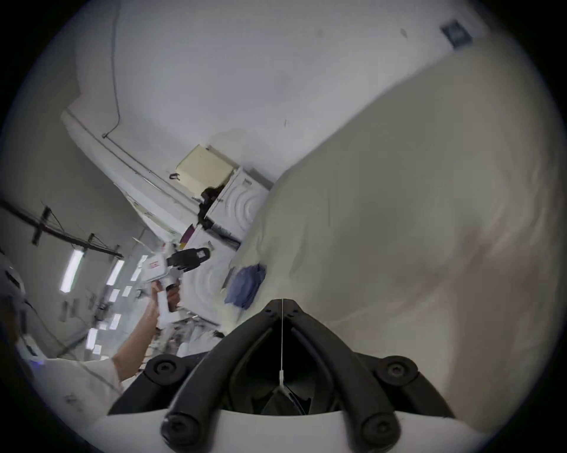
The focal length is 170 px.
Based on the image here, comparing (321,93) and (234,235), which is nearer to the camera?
(321,93)

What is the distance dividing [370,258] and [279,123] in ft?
3.774

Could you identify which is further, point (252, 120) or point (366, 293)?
point (252, 120)

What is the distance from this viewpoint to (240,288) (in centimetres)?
55.7

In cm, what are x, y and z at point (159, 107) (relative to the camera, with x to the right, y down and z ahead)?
(-133.2, -128.0, 115.9)

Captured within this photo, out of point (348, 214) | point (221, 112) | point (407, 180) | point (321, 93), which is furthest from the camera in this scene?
point (221, 112)

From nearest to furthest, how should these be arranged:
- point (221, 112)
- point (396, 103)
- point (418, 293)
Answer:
point (418, 293), point (396, 103), point (221, 112)

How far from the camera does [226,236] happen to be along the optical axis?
51.23 inches

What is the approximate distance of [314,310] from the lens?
317mm

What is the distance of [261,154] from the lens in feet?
4.549

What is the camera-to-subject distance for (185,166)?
4.282 feet

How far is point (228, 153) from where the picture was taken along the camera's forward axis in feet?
4.929

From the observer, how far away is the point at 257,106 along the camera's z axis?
99.8 cm

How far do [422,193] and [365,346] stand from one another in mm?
284

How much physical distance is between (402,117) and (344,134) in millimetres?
476

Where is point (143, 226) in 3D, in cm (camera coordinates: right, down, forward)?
(-504.7, -0.6, 470.4)

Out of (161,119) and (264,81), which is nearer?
(264,81)

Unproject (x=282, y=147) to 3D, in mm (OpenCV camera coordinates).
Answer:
(-9, -637, 1243)

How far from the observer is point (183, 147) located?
5.290ft

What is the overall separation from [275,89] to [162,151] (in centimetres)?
190.0

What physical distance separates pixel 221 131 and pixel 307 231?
4.325 ft

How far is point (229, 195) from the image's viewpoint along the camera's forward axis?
136.0 centimetres

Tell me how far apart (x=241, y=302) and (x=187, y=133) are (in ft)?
5.777
